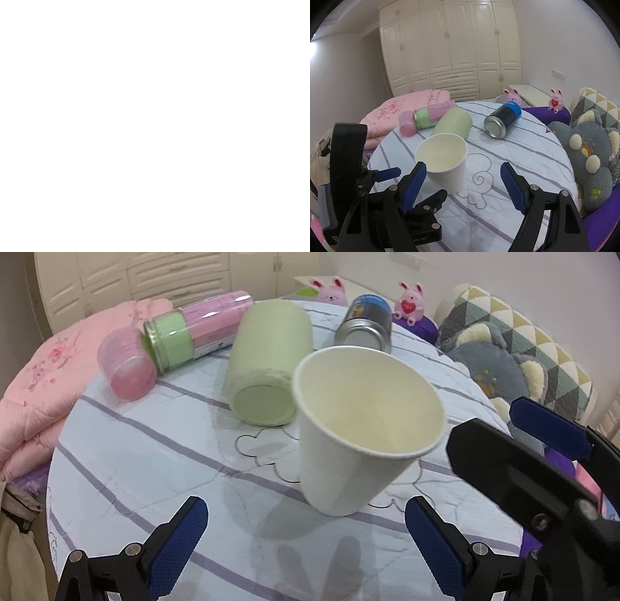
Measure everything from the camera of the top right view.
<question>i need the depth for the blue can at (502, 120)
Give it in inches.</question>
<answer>10.1 in.</answer>
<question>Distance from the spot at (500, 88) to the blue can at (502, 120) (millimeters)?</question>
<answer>I get 1877 mm.</answer>
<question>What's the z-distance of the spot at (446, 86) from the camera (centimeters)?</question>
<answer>The spot at (446, 86) sits about 185.9 cm away.</answer>
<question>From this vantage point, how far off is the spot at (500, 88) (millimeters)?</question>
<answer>Close to 1883 mm.</answer>
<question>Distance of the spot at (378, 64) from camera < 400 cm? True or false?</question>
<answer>true</answer>
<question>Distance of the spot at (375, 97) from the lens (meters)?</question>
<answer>Around 2.302 m.</answer>
